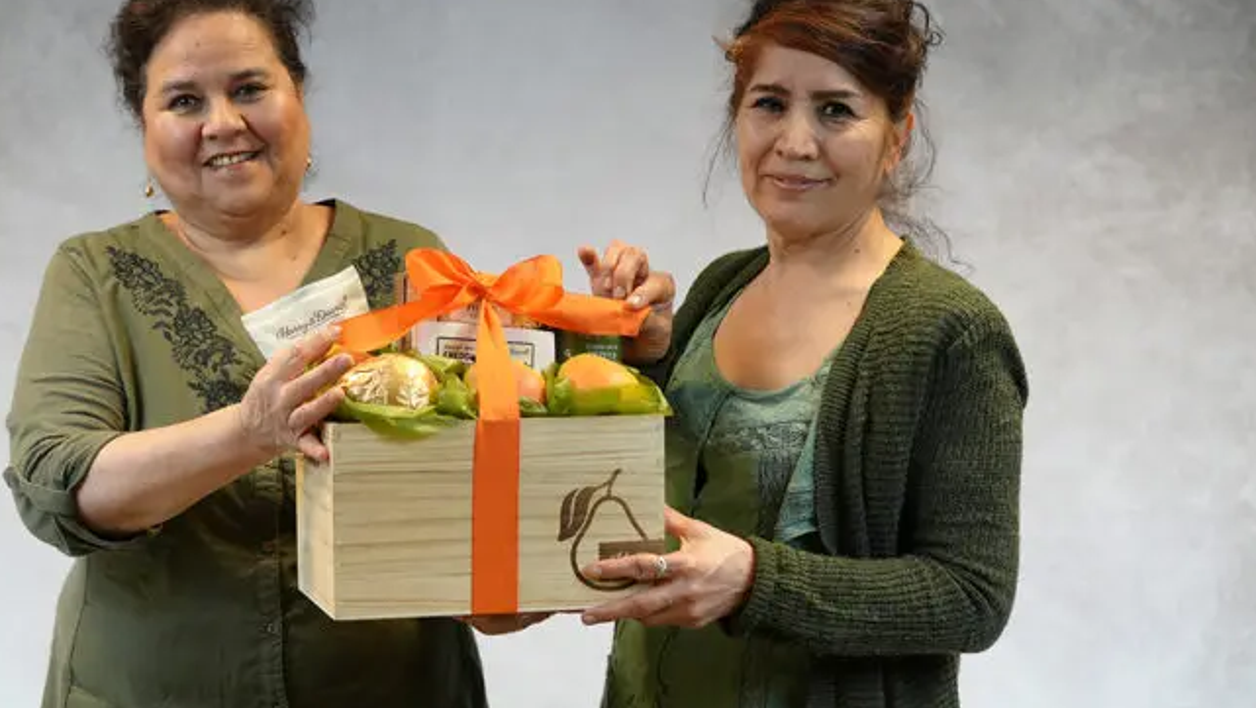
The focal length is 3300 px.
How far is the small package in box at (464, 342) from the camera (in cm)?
265.7
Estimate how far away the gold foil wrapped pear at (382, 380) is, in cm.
253.0
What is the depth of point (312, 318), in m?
2.90
